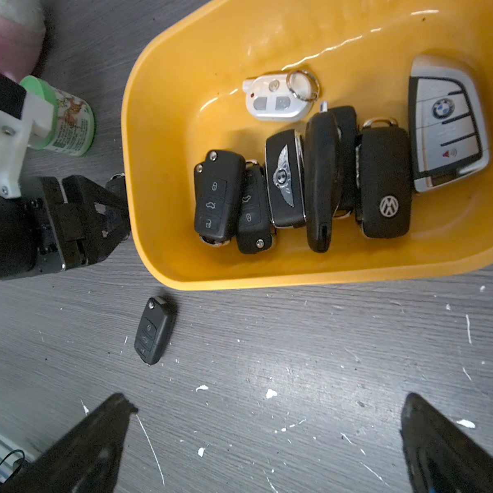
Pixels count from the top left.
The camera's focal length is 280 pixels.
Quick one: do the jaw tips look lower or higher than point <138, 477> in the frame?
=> higher
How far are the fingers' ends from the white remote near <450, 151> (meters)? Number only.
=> 0.155
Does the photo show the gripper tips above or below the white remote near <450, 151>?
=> below
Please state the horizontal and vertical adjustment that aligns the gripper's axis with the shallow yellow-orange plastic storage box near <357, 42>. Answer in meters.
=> 0.055 right; 0.120 up
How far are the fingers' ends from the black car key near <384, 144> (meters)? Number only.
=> 0.145
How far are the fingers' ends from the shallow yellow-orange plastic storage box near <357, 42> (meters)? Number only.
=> 0.208
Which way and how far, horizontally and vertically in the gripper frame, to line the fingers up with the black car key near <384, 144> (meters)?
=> 0.066 right; 0.065 up
